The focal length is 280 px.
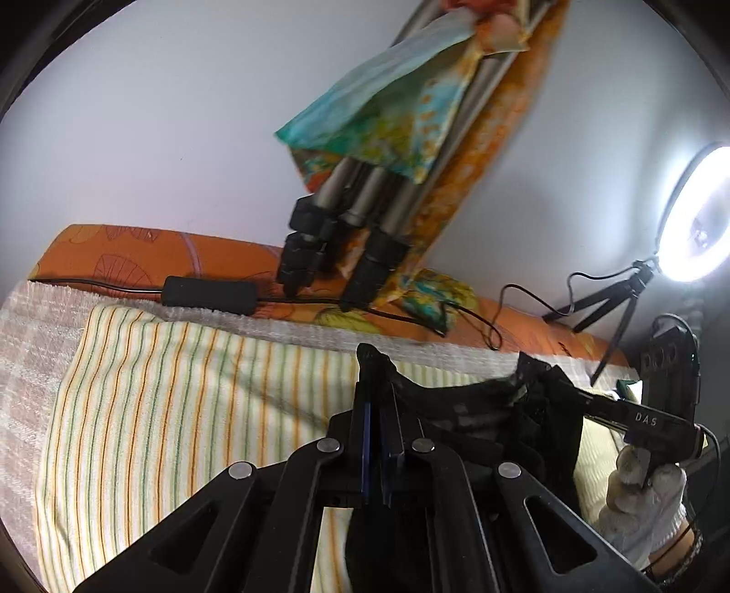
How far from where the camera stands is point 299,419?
0.145 metres

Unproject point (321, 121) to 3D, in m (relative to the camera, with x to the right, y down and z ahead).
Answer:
(-0.022, -0.090, 0.111)

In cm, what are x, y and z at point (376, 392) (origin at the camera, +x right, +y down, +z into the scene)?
(0.4, 3.3, 10.8)

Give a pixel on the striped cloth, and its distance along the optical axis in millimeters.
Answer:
(183,388), 125 millimeters

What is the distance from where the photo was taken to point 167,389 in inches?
4.73

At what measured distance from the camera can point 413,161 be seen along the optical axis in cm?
13.9

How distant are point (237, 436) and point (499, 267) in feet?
1.007

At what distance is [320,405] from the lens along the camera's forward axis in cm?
15.6

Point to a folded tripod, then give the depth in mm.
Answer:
[365, 210], 175 mm

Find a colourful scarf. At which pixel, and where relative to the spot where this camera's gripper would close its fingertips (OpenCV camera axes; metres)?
(388, 105), offset (0.010, -0.134, -0.021)

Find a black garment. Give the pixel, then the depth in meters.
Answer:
[479,411], 0.190 meters

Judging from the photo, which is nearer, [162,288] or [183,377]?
[183,377]

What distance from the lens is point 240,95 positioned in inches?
5.41

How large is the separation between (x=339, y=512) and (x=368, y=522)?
0.017m

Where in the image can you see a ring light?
(698, 215)

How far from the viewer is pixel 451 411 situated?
0.595 feet

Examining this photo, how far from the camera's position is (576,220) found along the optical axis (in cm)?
24.4

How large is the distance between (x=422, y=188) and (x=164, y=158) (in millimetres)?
206

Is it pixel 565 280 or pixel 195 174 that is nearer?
pixel 195 174

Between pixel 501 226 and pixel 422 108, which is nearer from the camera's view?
pixel 422 108

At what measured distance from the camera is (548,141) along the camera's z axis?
17.9 centimetres

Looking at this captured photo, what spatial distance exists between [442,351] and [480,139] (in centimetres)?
16.8
